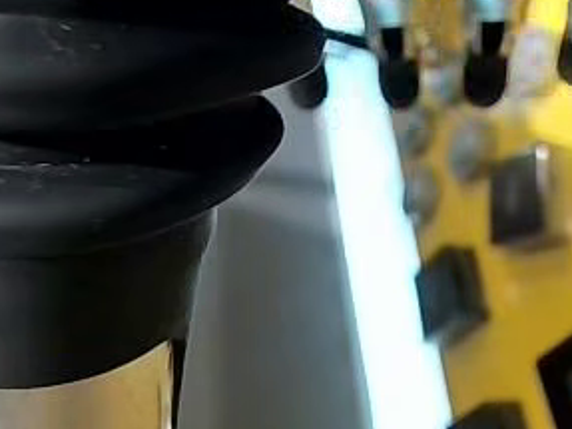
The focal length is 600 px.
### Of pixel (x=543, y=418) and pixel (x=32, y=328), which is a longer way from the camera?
pixel (x=543, y=418)

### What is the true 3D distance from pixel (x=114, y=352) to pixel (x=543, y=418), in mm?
525 millimetres

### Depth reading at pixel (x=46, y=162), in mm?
62 millimetres

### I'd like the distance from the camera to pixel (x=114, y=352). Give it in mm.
82 millimetres

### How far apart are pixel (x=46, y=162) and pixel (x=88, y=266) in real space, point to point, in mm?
14 millimetres

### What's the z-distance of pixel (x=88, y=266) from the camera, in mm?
71 millimetres

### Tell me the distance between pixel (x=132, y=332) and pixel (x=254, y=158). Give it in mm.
27 millimetres

